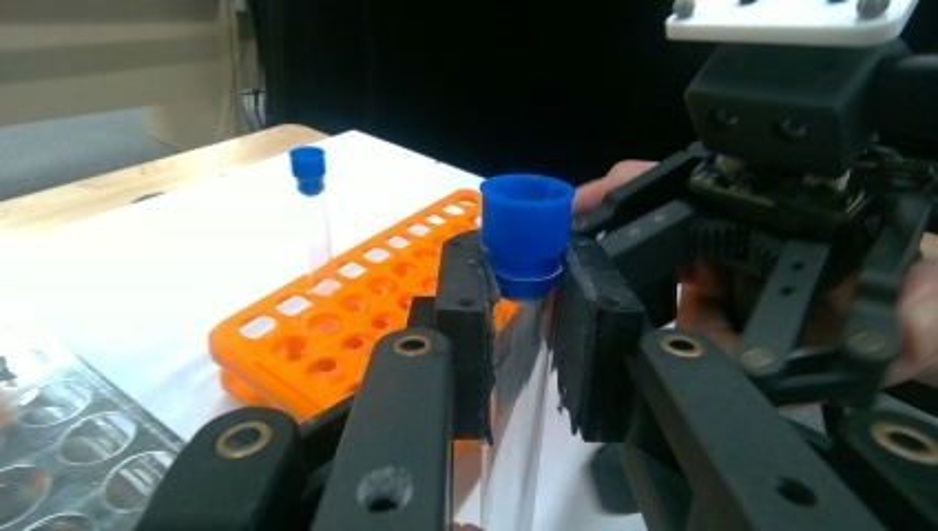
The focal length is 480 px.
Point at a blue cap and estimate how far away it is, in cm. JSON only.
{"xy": [527, 233], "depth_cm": 9.0}
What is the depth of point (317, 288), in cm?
26.5
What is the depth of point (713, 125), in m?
0.159
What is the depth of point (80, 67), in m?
1.293
